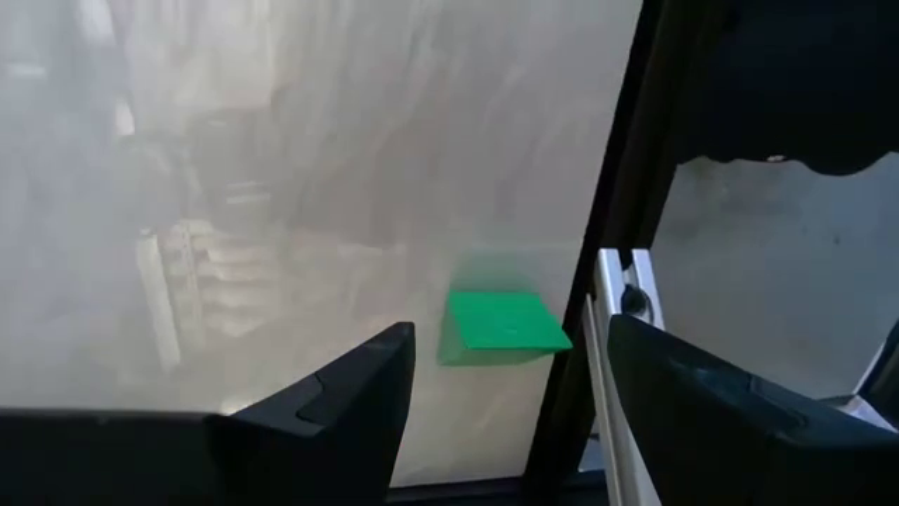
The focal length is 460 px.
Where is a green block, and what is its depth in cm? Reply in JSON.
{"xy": [500, 329], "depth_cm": 13.5}
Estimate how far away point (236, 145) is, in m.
0.117
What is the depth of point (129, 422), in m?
0.035
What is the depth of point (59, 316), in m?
0.129
